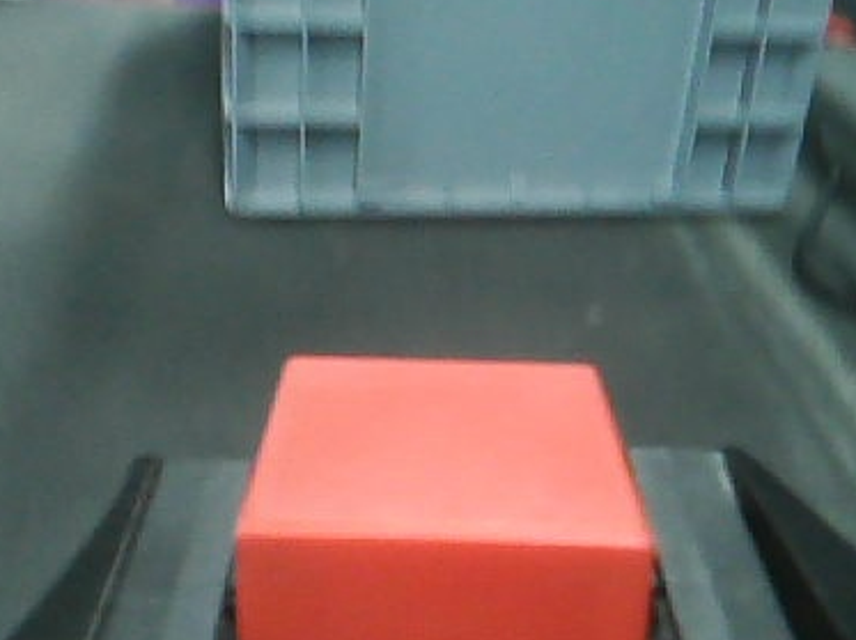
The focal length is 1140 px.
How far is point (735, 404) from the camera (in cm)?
58.8
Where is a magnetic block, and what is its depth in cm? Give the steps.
Pixel: (448, 544)
Opposite edges: (237, 582), (650, 582)
Apparent span = 650 - 237 = 413 px
Actual span: about 3.2 cm
Distance from the camera = focal length * actual span / apparent span = 1140 * 3.2 / 413 = 8.8 cm
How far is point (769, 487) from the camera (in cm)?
10.2
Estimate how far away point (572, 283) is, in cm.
70.5
